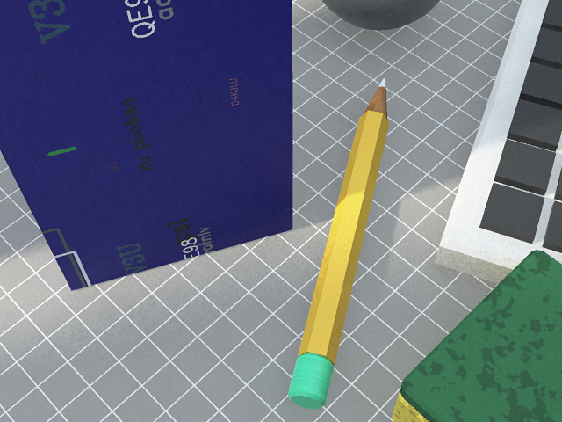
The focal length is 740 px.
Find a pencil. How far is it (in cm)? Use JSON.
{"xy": [340, 259], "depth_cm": 22.5}
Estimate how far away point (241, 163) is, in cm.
20.7
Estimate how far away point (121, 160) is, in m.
0.190
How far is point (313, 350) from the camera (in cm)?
20.8
